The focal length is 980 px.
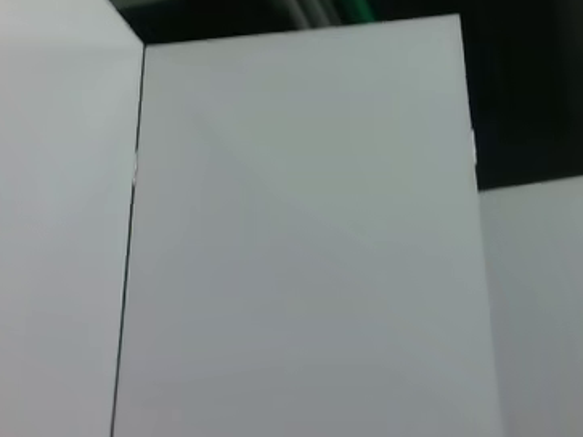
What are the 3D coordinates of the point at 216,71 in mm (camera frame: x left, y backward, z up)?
(93, -1200, 182)

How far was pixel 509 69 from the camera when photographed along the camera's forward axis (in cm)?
462.1

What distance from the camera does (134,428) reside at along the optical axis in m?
1.043

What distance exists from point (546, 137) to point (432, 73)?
4.239 metres

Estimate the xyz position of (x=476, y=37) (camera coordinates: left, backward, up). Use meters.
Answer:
(-0.813, -4.309, 0.798)

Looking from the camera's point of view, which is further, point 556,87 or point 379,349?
point 556,87

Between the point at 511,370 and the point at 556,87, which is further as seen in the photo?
the point at 556,87

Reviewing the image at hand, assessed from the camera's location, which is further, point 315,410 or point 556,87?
point 556,87

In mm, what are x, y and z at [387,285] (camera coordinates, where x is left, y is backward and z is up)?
(-104, -1059, -72)

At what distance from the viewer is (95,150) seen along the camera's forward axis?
1072 mm

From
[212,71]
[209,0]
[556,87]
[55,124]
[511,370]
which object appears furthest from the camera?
[556,87]

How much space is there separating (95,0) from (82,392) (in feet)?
1.459

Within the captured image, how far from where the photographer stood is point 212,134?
1.167 meters

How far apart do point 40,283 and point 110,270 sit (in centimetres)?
14.1

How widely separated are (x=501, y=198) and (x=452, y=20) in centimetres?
63.6

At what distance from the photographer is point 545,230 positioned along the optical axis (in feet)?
5.553

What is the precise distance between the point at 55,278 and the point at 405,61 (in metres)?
0.486

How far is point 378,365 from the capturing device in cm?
102.6

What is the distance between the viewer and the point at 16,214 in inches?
35.84

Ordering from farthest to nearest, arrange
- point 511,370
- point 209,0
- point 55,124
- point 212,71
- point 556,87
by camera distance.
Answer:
point 556,87
point 209,0
point 511,370
point 212,71
point 55,124

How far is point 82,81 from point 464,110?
1.421 ft

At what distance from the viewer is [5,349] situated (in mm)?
875

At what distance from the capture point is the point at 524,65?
15.020ft
